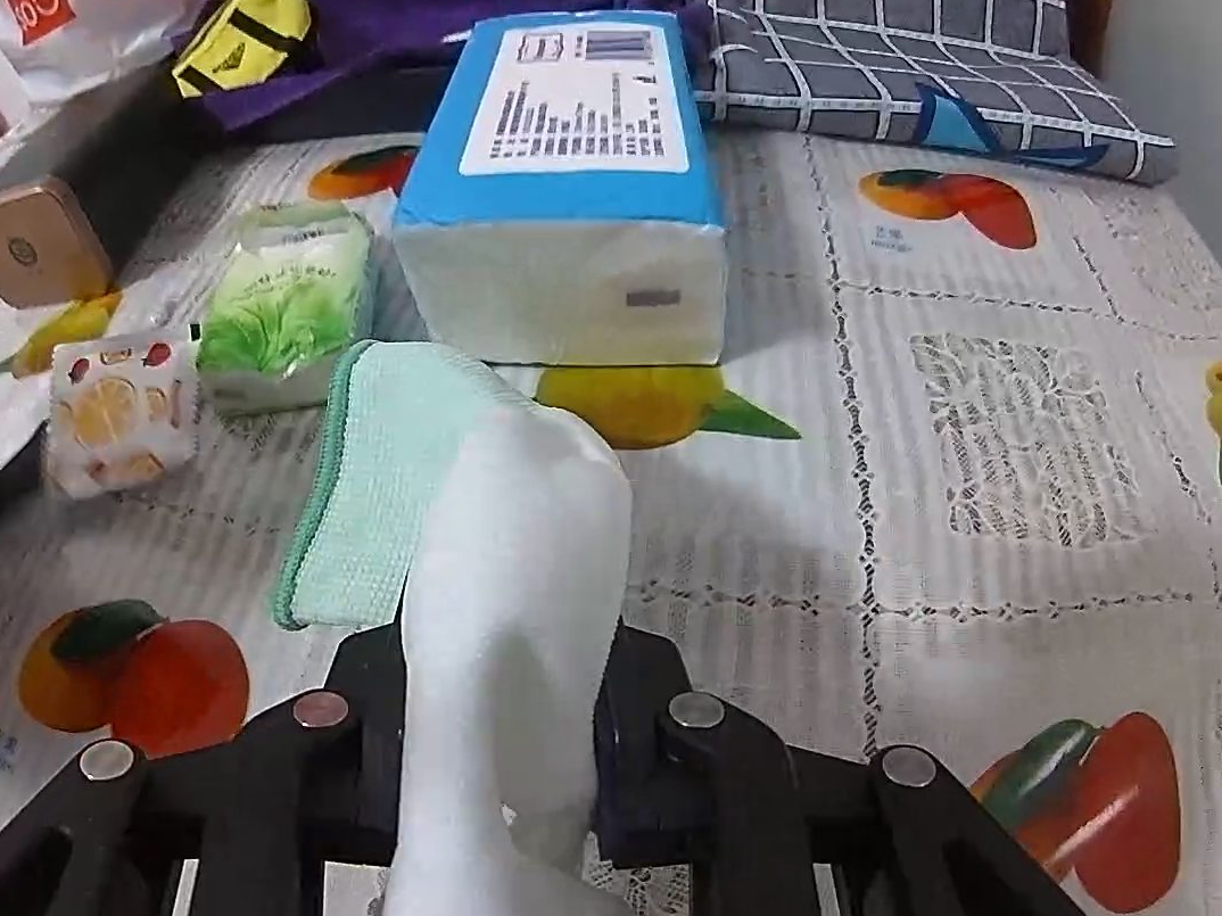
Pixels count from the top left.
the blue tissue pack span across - 0.086 m
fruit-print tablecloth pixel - (950, 421)
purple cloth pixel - (450, 0)
